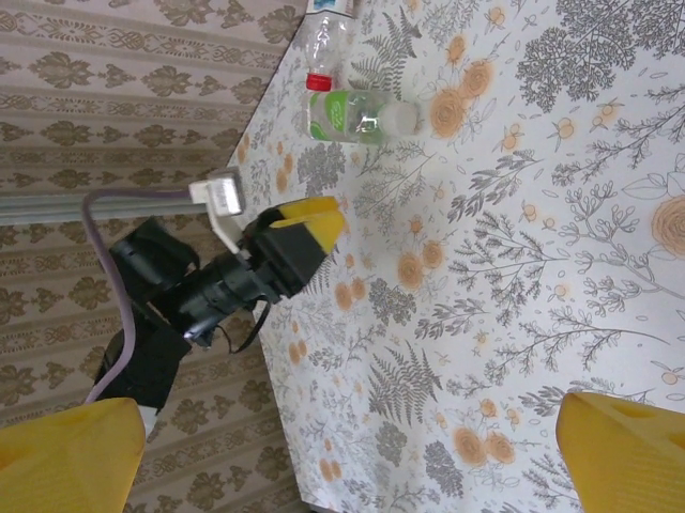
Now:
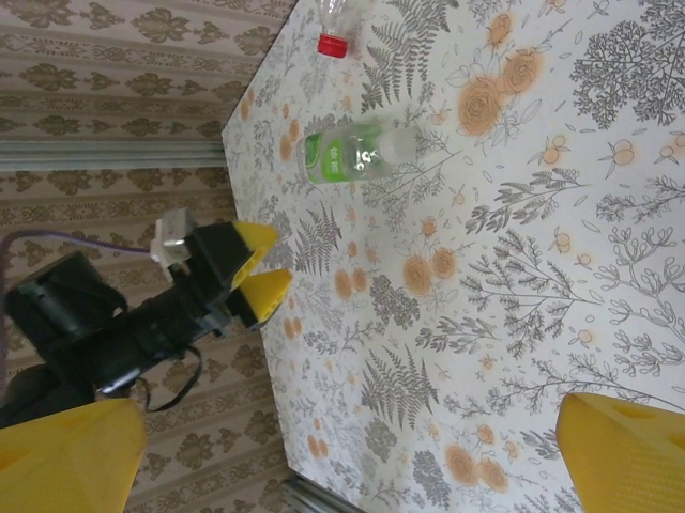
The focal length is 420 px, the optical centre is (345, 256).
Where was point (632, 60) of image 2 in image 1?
[559, 56]
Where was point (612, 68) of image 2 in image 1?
[546, 64]
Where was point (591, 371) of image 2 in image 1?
[569, 321]
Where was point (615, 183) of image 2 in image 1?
[563, 153]
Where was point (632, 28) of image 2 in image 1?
[555, 32]
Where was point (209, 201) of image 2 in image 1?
[210, 243]
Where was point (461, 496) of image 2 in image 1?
[473, 479]
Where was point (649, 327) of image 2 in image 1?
[609, 269]
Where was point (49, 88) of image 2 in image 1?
[66, 143]
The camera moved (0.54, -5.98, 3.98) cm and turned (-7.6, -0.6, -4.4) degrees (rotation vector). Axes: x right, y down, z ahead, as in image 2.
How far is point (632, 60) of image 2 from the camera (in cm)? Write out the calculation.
In image 1: (559, 56)
Lens distortion: small
Without the rotation = (559, 56) rotated by (7.6, 0.6, 4.4) degrees = (599, 0)
Parallax in y = 0 - 60 = -60 px
Pixels from centre = 0 - 256 = -256 px
Depth = (focal length × move down - pixels from centre × move ahead) / parallax = (420 × (-5.98) - (-256) × 3.98) / (-60) = (-2511.6 - (-1018.88)) / (-60) = -1492.72 / (-60) = 24.9 cm
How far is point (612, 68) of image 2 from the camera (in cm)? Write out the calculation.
In image 1: (546, 64)
Lens distortion: small
Without the rotation = (546, 64) rotated by (7.6, 0.6, 4.4) degrees = (584, 9)
Parallax in y = 9 - 68 = -59 px
Pixels from centre = 9 - 256 = -247 px
Depth = (focal length × move down - pixels from centre × move ahead) / parallax = (420 × (-5.98) - (-247) × 3.98) / (-59) = (-2511.6 - (-983.06)) / (-59) = -1528.54 / (-59) = 25.9 cm
